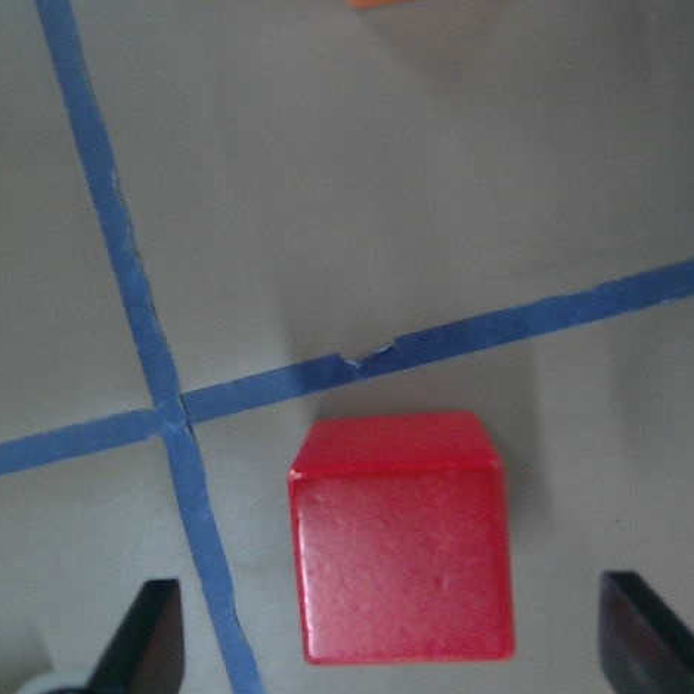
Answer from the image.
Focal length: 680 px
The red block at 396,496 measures 0.049 meters across.
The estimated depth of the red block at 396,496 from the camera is 0.156 meters.
